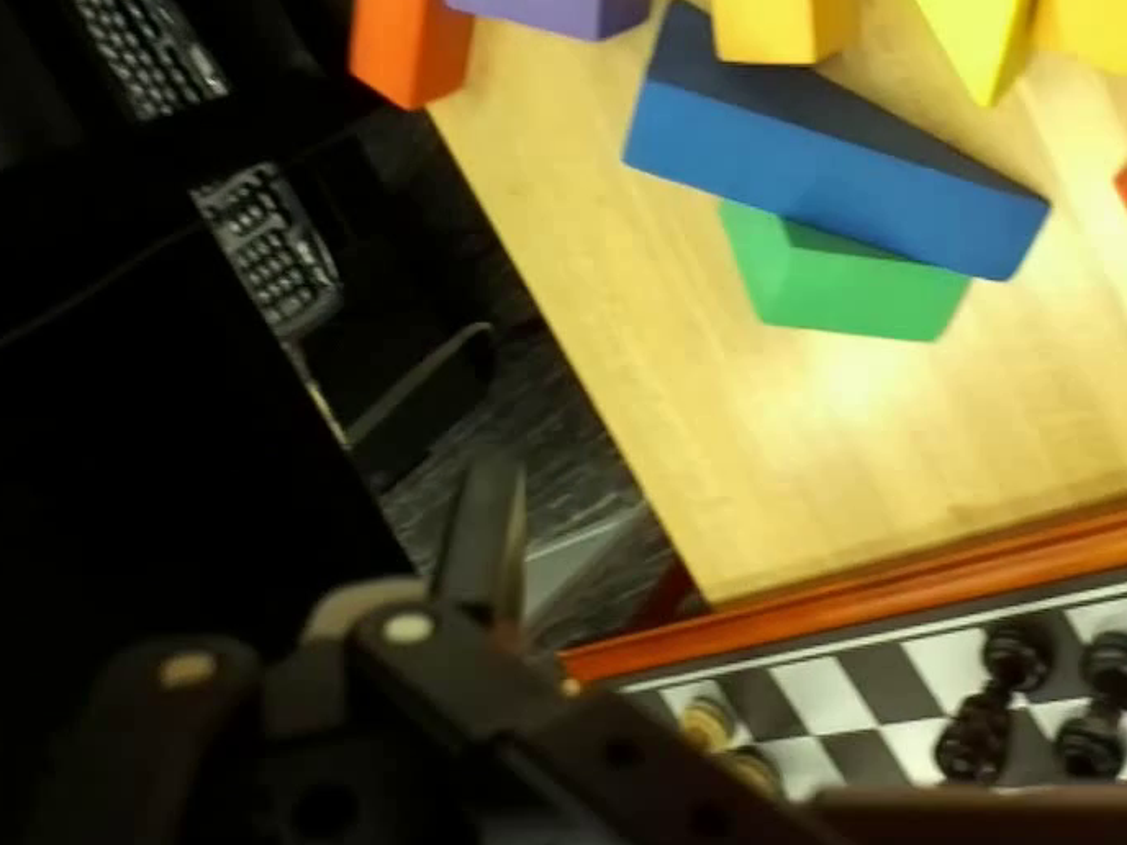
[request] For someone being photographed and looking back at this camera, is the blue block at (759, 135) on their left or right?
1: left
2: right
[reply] 1
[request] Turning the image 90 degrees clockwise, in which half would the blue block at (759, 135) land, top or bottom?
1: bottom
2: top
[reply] 1
